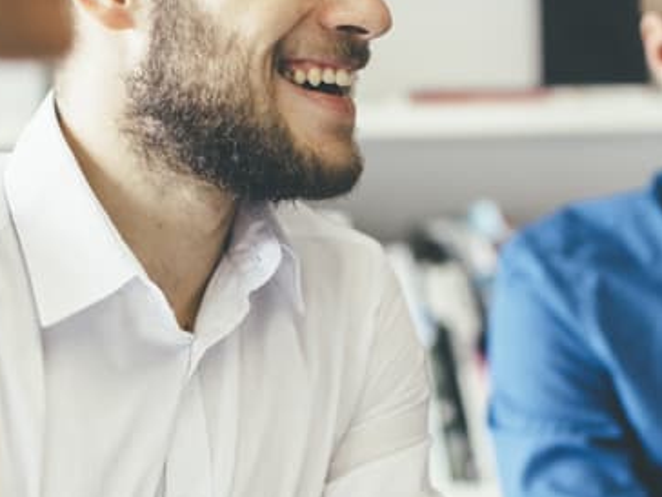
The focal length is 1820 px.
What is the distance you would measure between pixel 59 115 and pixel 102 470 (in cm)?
33

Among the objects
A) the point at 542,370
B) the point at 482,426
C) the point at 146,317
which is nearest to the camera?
the point at 146,317

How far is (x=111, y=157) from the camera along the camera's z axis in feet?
5.03

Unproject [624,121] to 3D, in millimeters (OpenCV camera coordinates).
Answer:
(401, -174, 2483)

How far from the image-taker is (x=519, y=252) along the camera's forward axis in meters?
1.89

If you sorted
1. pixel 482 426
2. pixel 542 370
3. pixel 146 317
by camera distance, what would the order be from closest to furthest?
pixel 146 317 < pixel 542 370 < pixel 482 426

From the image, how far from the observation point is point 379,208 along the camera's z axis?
2722 millimetres

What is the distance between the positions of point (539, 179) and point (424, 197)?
18 cm

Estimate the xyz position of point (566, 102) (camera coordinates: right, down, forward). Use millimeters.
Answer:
(324, -200, 2503)

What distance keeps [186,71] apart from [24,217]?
0.20 metres

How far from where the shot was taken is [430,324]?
248cm

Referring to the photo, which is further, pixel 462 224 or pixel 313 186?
pixel 462 224

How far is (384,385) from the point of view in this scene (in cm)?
154

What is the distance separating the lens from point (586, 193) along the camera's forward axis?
109 inches

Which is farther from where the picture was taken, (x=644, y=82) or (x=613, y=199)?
(x=644, y=82)

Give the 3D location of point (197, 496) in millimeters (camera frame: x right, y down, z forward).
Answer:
(-105, 194, 1423)

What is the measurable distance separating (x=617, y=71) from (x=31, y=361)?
58.7 inches

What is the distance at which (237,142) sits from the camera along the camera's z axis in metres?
1.52

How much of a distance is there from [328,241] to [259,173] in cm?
11

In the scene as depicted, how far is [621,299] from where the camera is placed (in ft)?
6.05

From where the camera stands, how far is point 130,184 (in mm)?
1526

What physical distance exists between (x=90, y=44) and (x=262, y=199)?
21 cm
